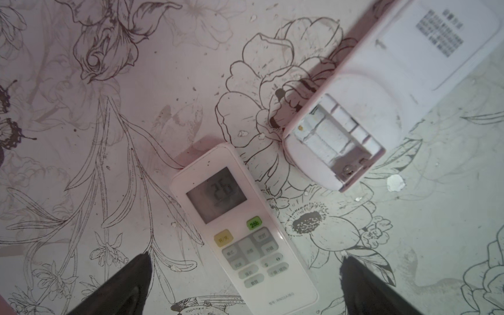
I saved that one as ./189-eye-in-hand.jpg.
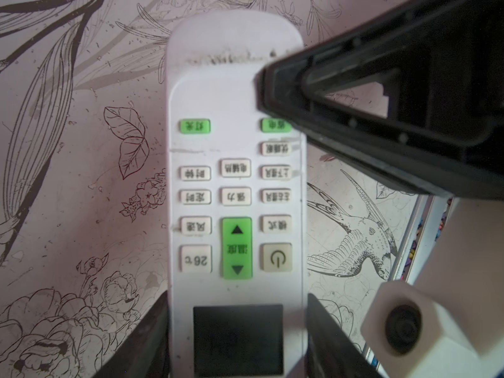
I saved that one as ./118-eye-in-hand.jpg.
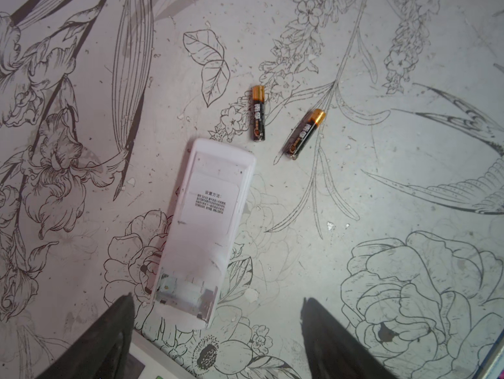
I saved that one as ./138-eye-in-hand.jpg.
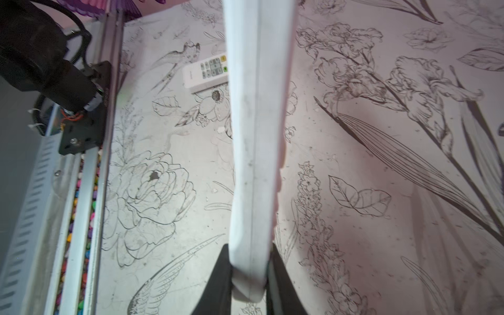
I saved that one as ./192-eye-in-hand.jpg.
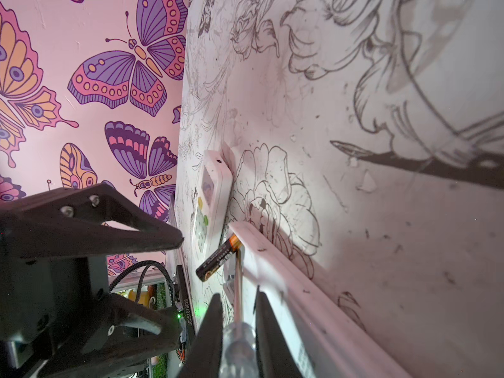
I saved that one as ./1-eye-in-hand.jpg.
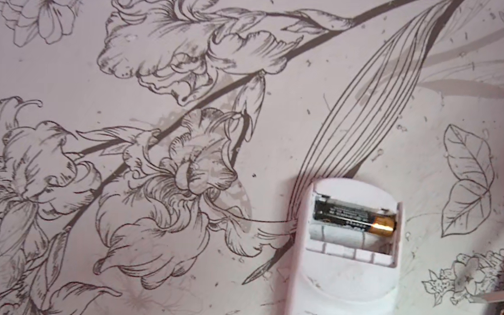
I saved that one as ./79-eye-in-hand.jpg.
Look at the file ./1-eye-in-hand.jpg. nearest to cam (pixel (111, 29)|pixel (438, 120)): Pixel (438, 120).
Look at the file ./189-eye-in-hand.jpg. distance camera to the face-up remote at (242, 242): 145 mm.
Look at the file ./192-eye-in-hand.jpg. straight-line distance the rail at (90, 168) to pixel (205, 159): 186 mm.
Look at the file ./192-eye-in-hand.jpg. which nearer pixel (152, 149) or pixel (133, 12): Pixel (152, 149).
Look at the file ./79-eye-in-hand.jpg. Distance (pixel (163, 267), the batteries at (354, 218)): 108 mm.
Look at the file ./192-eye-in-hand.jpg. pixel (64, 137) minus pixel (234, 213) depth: 232 mm.
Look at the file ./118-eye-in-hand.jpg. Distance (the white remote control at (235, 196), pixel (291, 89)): 42 mm.
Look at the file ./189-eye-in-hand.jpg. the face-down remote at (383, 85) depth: 113 mm.
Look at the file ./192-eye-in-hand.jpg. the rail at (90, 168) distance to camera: 276 mm.
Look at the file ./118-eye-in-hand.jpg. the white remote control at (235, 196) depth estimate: 80 mm.
